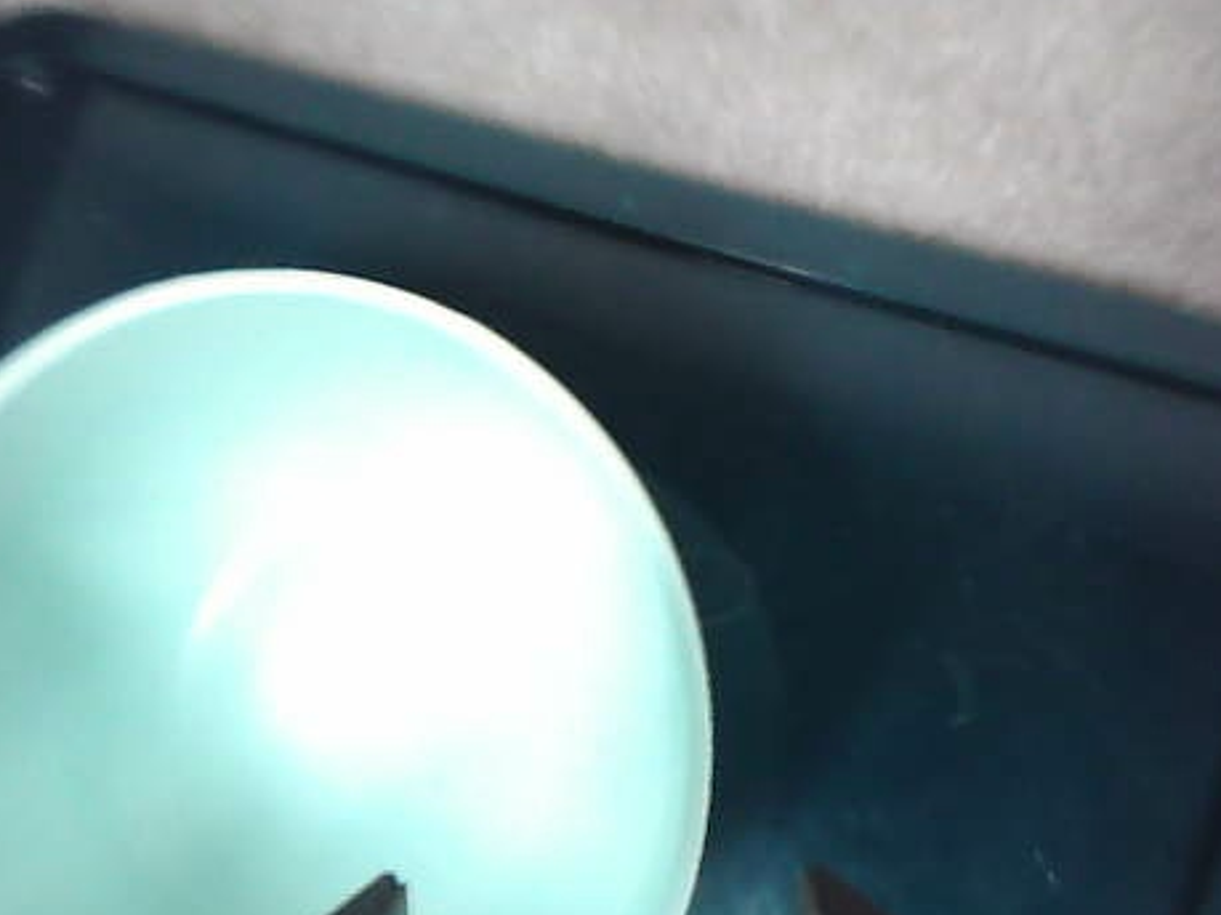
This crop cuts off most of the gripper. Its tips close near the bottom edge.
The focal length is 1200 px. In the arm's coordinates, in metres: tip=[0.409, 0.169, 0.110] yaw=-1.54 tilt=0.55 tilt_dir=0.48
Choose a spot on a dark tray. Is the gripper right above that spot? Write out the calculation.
Dark tray: pixel (1044, 549)
Where the gripper would land: (641, 895)
Offset right in the image ≈ 0.052 m
Offset up in the image ≈ 0.049 m
Image right, in the arm's axes = (cos(yaw), sin(yaw)) = (cos(-1.54), sin(-1.54)) = (0.031, -1.000)
Image up, in the arm's axes = (-sin(yaw), cos(yaw)) = (1.000, 0.031)
Move = offset right · image right + offset up · image up = 0.052 · (0.031, -1.000) + 0.049 · (1.000, 0.031) = (0.051, -0.050) m
Target = tip + move = (0.409, 0.169) + (0.051, -0.050) = (0.460, 0.119) m
Length of the move = √(0.051² + (-0.050)²) = 0.071 m
Lined up (within 0.02 m)? 0.071 ≥ 0.02, so no
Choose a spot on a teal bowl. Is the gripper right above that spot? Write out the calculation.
Teal bowl: pixel (264, 599)
Where the gripper would land: (641, 895)
Offset right in the image ≈ -0.074 m
Offset up in the image ≈ 0.042 m
Image right, in the arm's axes = (cos(yaw), sin(yaw)) = (cos(-1.54), sin(-1.54)) = (0.031, -1.000)
Image up, in the arm's axes = (-sin(yaw), cos(yaw)) = (1.000, 0.031)
Move = offset right · image right + offset up · image up = -0.074 · (0.031, -1.000) + 0.042 · (1.000, 0.031) = (0.040, 0.075) m
Target = tip + move = (0.409, 0.169) + (0.040, 0.075) = (0.449, 0.244) m
Length of the move = √(0.040² + 0.075²) = 0.085 m
Lined up (within 0.02 m)? 0.085 ≥ 0.02, so no
